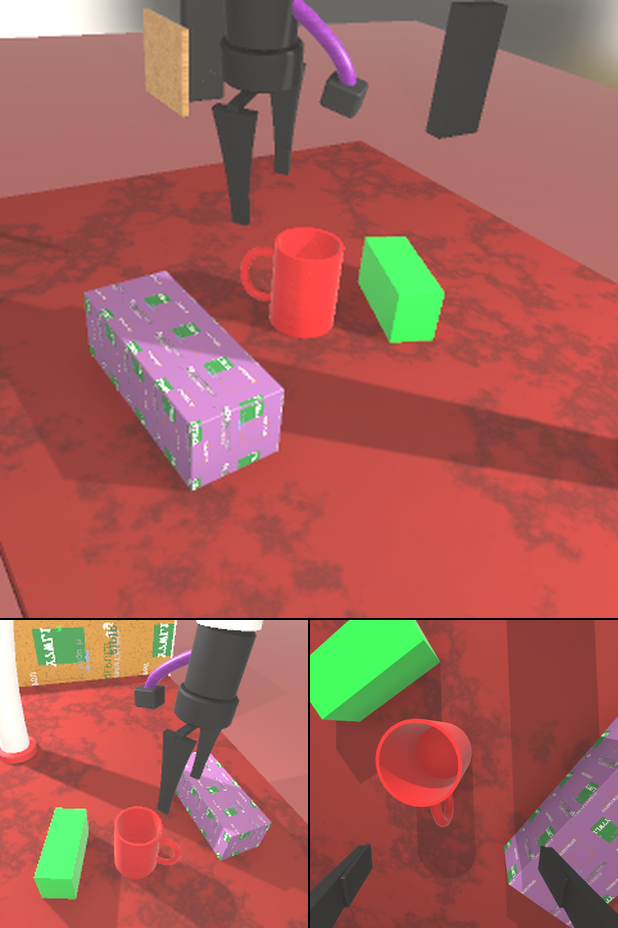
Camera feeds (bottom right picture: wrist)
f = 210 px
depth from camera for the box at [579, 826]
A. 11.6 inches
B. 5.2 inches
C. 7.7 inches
C
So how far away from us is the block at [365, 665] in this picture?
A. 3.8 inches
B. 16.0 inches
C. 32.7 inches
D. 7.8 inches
D
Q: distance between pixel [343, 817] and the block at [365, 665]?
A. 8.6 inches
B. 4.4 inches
A
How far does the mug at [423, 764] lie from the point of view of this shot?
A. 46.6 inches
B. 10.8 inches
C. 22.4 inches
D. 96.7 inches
B
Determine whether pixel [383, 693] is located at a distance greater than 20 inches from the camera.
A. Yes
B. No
B
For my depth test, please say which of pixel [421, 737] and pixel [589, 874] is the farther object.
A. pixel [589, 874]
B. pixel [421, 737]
B
